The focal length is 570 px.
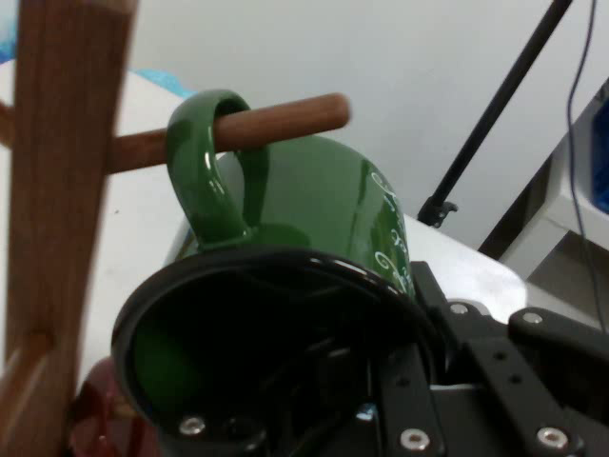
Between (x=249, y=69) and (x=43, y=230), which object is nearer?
(x=43, y=230)

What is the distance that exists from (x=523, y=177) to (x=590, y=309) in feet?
1.20

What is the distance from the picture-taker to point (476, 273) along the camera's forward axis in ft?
1.93

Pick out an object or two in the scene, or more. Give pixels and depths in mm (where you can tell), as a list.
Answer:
- green mug (313, 191)
- mug tree (57, 191): 155 mm

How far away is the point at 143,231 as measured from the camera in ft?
1.58

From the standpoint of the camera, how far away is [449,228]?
110.0 centimetres

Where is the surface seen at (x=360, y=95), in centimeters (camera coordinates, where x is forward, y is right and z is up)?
(96.3, 9.2, 22.1)

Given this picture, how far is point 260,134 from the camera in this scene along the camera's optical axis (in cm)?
15.7

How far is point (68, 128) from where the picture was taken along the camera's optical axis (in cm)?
14.4

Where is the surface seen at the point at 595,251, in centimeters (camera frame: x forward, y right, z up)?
(130.8, 65.3, -5.4)

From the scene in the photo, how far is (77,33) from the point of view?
13.1 cm

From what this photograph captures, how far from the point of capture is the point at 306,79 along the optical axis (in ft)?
3.17

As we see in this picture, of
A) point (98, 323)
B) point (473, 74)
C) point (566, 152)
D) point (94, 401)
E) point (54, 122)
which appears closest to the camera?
point (54, 122)

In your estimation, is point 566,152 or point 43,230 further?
point 566,152

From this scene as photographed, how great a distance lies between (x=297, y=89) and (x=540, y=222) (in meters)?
0.49

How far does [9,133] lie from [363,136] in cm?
89.4

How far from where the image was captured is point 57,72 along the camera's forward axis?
0.443 feet

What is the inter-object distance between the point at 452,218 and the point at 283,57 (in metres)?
0.43
